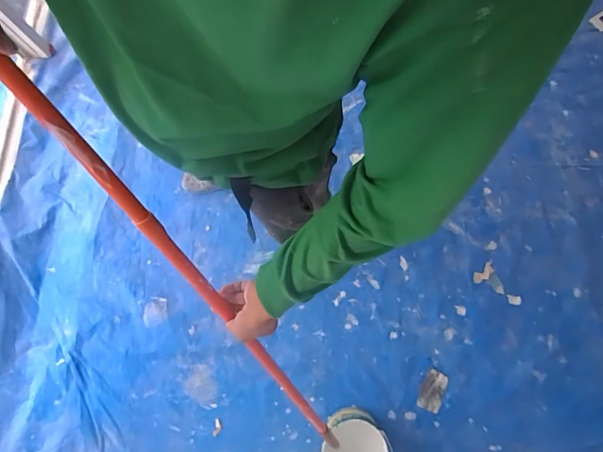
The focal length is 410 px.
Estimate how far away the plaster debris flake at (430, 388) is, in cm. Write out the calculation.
Opposite edges: (438, 370), (426, 410)
True size ≈ 12.7 cm
Size in pixels = sqrt((438 - 426)^2 + (410 - 370)^2) = 42 px
Distance from the camera = focal length * true size / size in pixels = 410 * 12.7 / 42 = 124.0 cm
